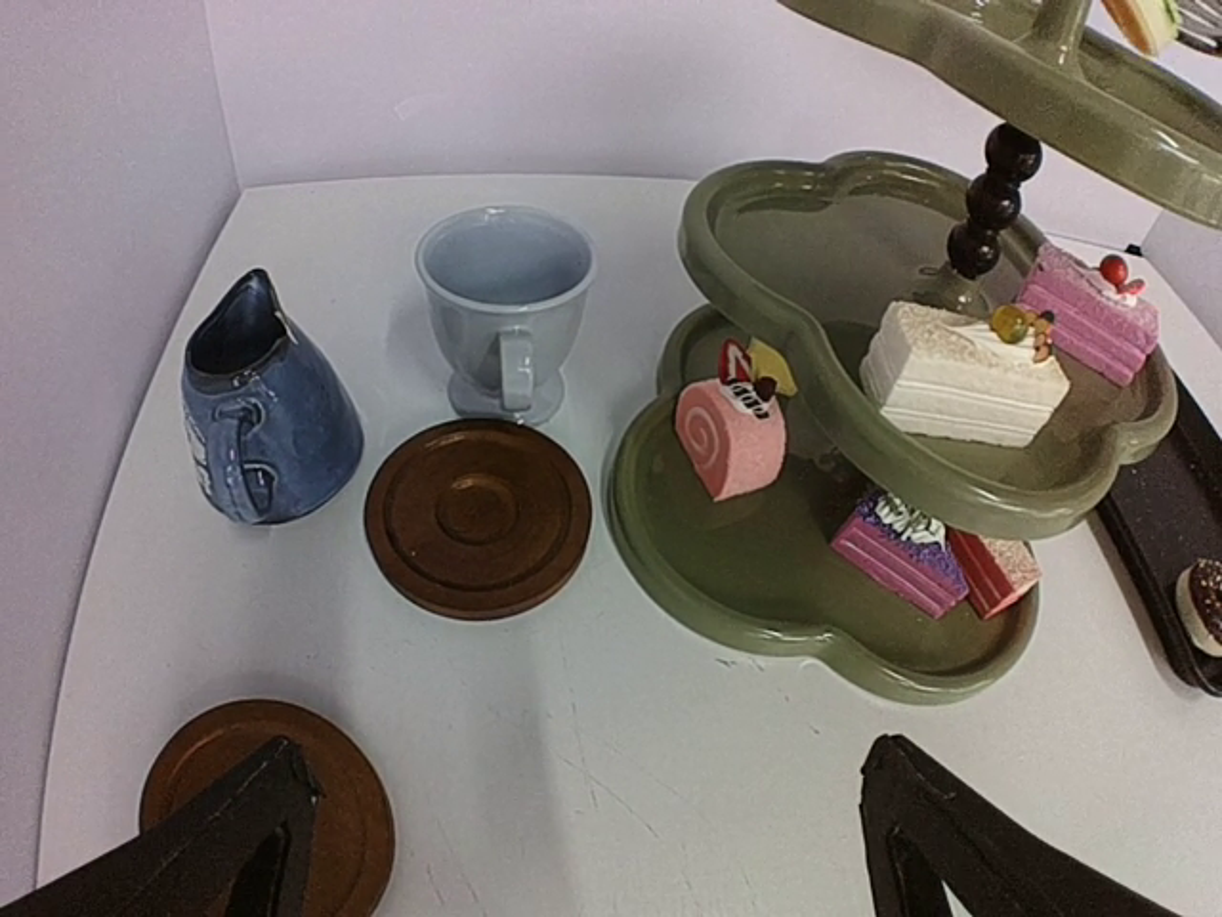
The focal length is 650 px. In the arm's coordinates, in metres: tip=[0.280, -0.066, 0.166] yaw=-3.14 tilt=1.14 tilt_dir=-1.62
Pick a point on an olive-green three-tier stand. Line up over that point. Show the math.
Olive-green three-tier stand: at (800, 575)
Spot straight below the gripper: (541, 851)
Gap right in the picture ≈ 0.121 m
Gap up in the picture ≈ 0.127 m
Picture right, in the arm's axes = (cos(yaw), sin(yaw)) = (cos(-3.14), sin(-3.14)) = (-1.000, -0.002)
Picture up, in the arm's axes = (-sin(yaw), cos(yaw)) = (0.002, -1.000)
Move = gap right × picture right + gap up × picture up = 0.121 × (-1.000, -0.002) + 0.127 × (0.002, -1.000) = (-0.121, -0.127) m
New position = tip + move = (0.280, -0.066) + (-0.121, -0.127) = (0.159, -0.193) m
Length of the move = √((-0.121)² + (-0.127)²) = 0.175 m
Already lined up (within 0.02 m)? 0.175 ≥ 0.02, so no
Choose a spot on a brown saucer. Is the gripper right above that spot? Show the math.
Brown saucer: at (348, 826)
Spot straight below the gripper: (541, 851)
Gap right in the picture ≈ -0.076 m
Gap up in the picture ≈ 0.002 m
Picture right, in the arm's axes = (cos(yaw), sin(yaw)) = (cos(-3.14), sin(-3.14)) = (-1.000, -0.002)
Picture up, in the arm's axes = (-sin(yaw), cos(yaw)) = (0.002, -1.000)
Move = gap right × picture right + gap up × picture up = -0.076 × (-1.000, -0.002) + 0.002 × (0.002, -1.000) = (0.076, -0.002) m
New position = tip + move = (0.280, -0.066) + (0.076, -0.002) = (0.356, -0.068) m
Length of the move = √(0.076² + (-0.002)²) = 0.076 m
Lined up (within 0.02 m)? 0.076 ≥ 0.02, so no
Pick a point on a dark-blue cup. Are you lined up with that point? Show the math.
Dark-blue cup: at (270, 409)
Spot straight below the gripper: (541, 851)
Gap right in the picture ≈ -0.130 m
Gap up in the picture ≈ 0.157 m
Picture right, in the arm's axes = (cos(yaw), sin(yaw)) = (cos(-3.14), sin(-3.14)) = (-1.000, -0.002)
Picture up, in the arm's axes = (-sin(yaw), cos(yaw)) = (0.002, -1.000)
Move = gap right × picture right + gap up × picture up = -0.130 × (-1.000, -0.002) + 0.157 × (0.002, -1.000) = (0.130, -0.157) m
New position = tip + move = (0.280, -0.066) + (0.130, -0.157) = (0.410, -0.223) m
Length of the move = √(0.130² + (-0.157)²) = 0.204 m
Lined up (within 0.02 m)? 0.204 ≥ 0.02, so no
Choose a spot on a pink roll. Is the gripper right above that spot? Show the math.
Pink roll: at (730, 438)
Spot straight below the gripper: (541, 851)
Gap right in the picture ≈ 0.080 m
Gap up in the picture ≈ 0.181 m
Picture right, in the arm's axes = (cos(yaw), sin(yaw)) = (cos(-3.14), sin(-3.14)) = (-1.000, -0.002)
Picture up, in the arm's axes = (-sin(yaw), cos(yaw)) = (0.002, -1.000)
Move = gap right × picture right + gap up × picture up = 0.080 × (-1.000, -0.002) + 0.181 × (0.002, -1.000) = (-0.080, -0.181) m
New position = tip + move = (0.280, -0.066) + (-0.080, -0.181) = (0.200, -0.247) m
Length of the move = √((-0.080)² + (-0.181)²) = 0.198 m
Lined up (within 0.02 m)? 0.198 ≥ 0.02, so no
